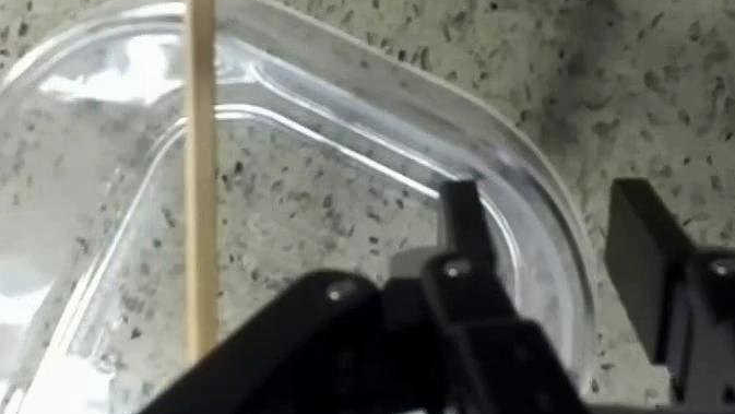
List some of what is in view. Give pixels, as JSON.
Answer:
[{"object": "wooden stick", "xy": [200, 94]}]

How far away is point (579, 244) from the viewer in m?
0.205

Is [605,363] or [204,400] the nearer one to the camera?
[204,400]

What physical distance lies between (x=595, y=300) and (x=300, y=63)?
9.9 centimetres

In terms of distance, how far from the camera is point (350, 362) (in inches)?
4.60

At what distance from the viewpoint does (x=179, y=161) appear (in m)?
0.214

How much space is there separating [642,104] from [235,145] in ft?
0.351

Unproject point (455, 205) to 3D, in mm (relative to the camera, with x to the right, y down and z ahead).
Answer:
(17, 0, 155)

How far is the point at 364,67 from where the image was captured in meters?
0.209

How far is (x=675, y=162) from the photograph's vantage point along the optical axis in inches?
7.99

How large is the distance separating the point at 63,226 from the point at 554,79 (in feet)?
0.442

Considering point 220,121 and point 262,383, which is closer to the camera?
point 262,383

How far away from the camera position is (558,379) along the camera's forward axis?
3.70 inches

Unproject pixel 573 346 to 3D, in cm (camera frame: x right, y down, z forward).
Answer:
(5.3, 3.6, 20.6)

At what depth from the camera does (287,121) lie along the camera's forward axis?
21.1 centimetres

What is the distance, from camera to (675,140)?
7.98 inches

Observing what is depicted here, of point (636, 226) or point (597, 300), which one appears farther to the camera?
point (597, 300)

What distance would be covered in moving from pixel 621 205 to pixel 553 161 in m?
0.048
